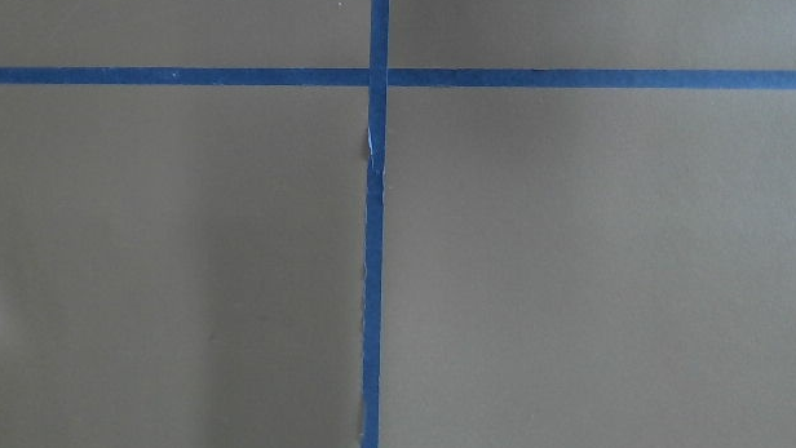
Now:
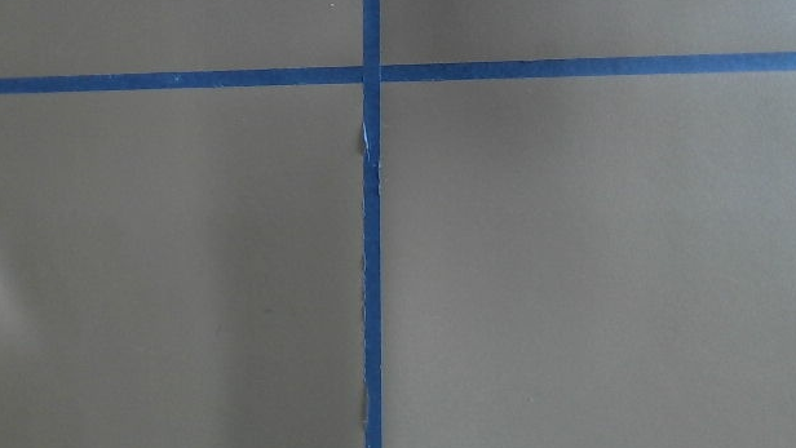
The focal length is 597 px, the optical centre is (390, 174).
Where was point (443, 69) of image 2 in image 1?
[453, 74]
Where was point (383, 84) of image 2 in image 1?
[389, 88]
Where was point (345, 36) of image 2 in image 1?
[352, 37]
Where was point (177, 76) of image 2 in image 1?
[175, 72]
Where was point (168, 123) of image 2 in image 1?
[164, 120]
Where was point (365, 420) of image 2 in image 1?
[361, 432]
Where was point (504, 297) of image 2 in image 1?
[508, 311]
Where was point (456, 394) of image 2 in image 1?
[455, 408]
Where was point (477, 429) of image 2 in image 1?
[475, 444]
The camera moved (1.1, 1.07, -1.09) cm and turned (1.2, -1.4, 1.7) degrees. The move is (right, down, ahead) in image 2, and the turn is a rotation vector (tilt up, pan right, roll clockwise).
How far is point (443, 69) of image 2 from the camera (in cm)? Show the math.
Same point in image 1: (453, 74)
Lens distortion: small
Corrected for the turn = (453, 74) rotated by (-1.2, 1.4, -1.7) degrees = (465, 85)
Disparity in x = 465 - 443 = 22 px
Pixels from centre = 465 - 390 = 75 px
Depth = (focal length · move right - pixels from centre · move ahead) / disparity = (597 · 1.1 - 75 · (-1.09)) / 22 = (656.7 - (-81.75)) / 22 = 738.45 / 22 = 33.6 cm
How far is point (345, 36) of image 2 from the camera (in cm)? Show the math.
Same point in image 1: (352, 37)
Lens distortion: small
Corrected for the turn = (352, 37) rotated by (-1.2, 1.4, -1.7) degrees = (363, 51)
Disparity in x = 363 - 345 = 18 px
Pixels from centre = 363 - 390 = -27 px
Depth = (focal length · move right - pixels from centre · move ahead) / disparity = (597 · 1.1 - (-27) · (-1.09)) / 18 = (656.7 - 29.43) / 18 = 627.27 / 18 = 34.8 cm
